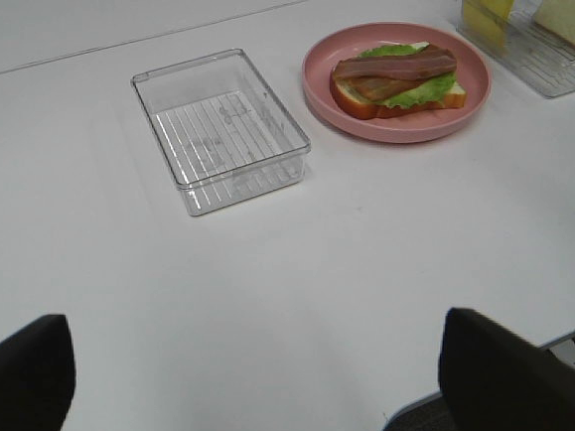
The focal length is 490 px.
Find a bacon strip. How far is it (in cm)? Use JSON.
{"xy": [432, 62], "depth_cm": 54.9}
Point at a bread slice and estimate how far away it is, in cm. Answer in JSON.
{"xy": [349, 99], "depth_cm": 54.3}
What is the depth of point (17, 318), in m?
0.406
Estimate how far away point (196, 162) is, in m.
0.520
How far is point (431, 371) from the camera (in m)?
0.362
